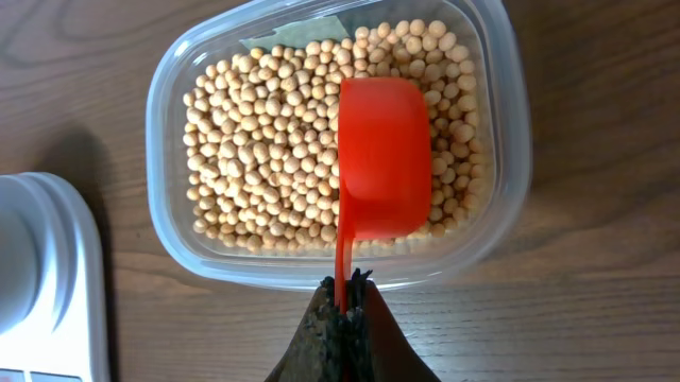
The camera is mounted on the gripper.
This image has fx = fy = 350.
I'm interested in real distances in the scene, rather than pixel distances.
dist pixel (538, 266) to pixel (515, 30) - 11.9 centimeters
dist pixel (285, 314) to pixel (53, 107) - 29.2 centimeters
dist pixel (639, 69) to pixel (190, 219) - 21.9 centimeters
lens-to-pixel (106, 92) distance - 28.8 centimeters
